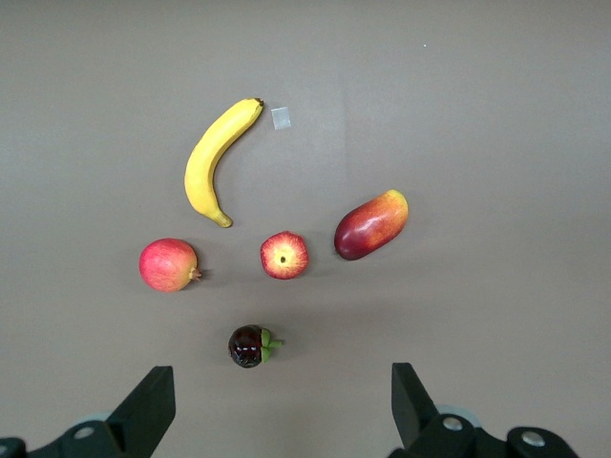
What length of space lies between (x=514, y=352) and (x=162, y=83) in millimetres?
672

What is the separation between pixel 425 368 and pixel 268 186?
37.5 centimetres

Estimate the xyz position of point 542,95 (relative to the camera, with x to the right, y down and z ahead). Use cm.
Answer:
(33.5, -19.6, 52.4)

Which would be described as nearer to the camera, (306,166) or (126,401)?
(126,401)

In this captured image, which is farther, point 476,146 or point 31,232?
point 31,232

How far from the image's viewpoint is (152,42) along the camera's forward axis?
0.528m

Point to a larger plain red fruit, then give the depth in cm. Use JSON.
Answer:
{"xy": [169, 265], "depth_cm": 50.5}

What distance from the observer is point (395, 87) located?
1.732 ft

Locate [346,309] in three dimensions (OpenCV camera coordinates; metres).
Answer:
(0.058, 0.118, 0.573)

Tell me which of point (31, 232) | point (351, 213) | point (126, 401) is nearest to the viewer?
point (126, 401)

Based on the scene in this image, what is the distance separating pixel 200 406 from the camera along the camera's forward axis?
1.974ft

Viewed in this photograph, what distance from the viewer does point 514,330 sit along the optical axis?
1.869 ft

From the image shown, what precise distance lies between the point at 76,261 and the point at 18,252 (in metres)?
0.093

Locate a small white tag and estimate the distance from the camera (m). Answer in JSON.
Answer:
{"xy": [281, 117], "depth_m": 0.538}

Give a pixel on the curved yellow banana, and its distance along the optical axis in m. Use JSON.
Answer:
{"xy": [212, 159], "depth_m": 0.521}

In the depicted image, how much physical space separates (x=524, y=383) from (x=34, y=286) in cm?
79.2

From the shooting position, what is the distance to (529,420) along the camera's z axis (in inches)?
23.18

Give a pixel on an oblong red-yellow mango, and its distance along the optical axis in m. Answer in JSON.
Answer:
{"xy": [370, 225], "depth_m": 0.502}

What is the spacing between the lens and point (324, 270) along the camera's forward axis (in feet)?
1.857

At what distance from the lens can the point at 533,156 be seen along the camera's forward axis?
1.755ft

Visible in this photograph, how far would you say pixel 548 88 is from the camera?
1.713 ft
